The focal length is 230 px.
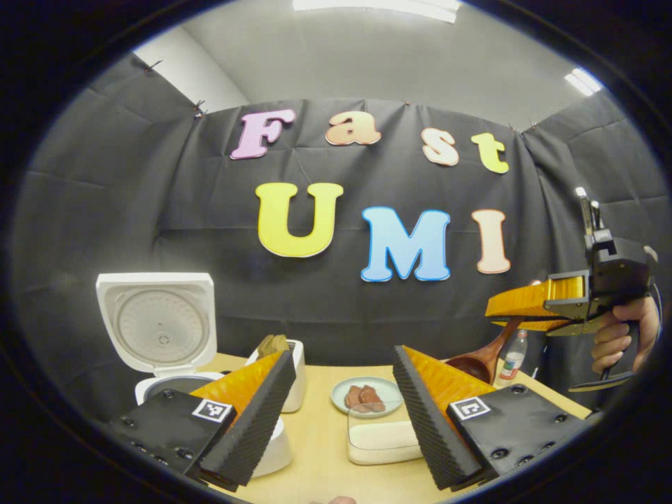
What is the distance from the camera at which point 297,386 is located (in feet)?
1.673

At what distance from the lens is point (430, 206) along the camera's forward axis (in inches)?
33.64

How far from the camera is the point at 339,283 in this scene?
85.6 centimetres

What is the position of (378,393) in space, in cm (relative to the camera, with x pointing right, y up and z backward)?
(13.1, -50.4, -56.4)

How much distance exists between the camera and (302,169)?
0.906m

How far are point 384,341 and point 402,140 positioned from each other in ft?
3.293

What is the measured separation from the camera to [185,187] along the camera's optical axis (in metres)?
0.892

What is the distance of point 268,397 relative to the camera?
85 millimetres

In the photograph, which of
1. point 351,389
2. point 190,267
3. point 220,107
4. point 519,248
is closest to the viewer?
point 351,389

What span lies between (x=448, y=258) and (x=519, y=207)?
0.453 metres

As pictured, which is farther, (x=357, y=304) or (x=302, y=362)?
(x=357, y=304)

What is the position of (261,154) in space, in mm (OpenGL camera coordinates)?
(-354, 524, -925)

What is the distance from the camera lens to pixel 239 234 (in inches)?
34.39

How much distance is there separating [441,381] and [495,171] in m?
1.114

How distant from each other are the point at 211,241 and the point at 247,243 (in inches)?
6.95

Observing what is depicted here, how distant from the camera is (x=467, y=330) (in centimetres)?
77.8

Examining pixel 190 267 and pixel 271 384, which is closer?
pixel 271 384

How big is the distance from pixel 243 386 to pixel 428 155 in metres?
1.066

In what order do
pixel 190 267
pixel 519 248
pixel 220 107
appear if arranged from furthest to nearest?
pixel 220 107
pixel 190 267
pixel 519 248

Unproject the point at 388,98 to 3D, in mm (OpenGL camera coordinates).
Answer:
(608, 2064, -1994)

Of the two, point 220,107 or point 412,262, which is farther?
point 220,107

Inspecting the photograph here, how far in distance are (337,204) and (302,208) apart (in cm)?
14.2

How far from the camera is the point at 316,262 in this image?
86.4 centimetres
